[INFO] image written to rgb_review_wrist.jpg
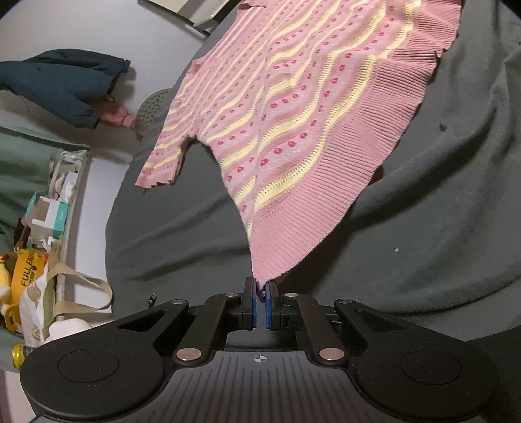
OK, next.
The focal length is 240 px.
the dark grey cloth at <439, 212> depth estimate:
134 millimetres
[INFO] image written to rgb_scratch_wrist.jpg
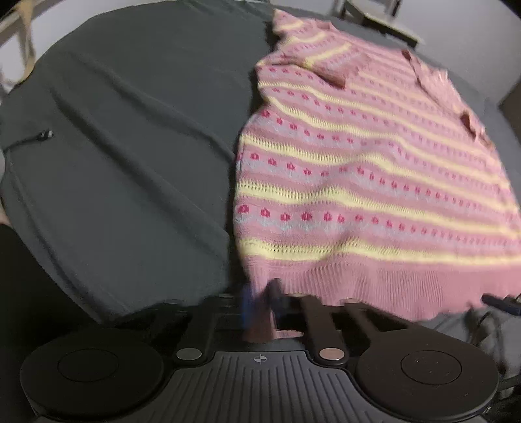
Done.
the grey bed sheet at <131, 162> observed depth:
187 millimetres
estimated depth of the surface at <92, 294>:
140 millimetres
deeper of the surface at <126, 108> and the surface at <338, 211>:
The surface at <126, 108>
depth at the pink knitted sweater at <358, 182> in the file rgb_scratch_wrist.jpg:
198 millimetres
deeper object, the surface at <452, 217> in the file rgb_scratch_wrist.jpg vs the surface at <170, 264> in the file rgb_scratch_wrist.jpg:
The surface at <452, 217> in the file rgb_scratch_wrist.jpg
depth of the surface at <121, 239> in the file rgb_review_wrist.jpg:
591 millimetres
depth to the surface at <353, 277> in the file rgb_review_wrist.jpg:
169 millimetres
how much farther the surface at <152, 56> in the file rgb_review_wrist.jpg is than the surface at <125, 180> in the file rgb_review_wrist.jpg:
581 millimetres
